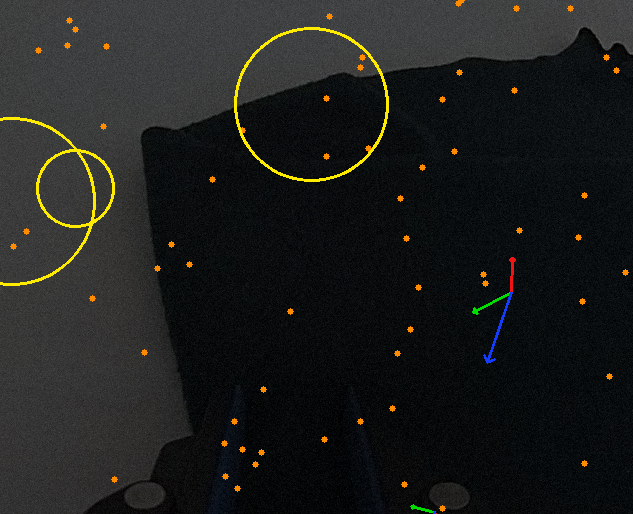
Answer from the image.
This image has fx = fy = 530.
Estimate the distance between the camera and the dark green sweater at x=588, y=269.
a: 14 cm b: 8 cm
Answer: a
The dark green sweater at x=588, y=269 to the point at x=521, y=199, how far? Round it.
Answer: 3 cm
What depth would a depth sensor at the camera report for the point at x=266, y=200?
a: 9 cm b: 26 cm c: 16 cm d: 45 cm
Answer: c
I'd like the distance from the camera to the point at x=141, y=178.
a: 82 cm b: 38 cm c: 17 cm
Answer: c
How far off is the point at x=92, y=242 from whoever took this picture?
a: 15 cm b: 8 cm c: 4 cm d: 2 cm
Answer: a
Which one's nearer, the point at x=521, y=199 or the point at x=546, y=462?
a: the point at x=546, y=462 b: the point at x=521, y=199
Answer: a
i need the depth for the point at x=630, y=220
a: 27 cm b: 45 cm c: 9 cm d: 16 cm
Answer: d
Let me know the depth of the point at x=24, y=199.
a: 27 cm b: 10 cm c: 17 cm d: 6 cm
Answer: c
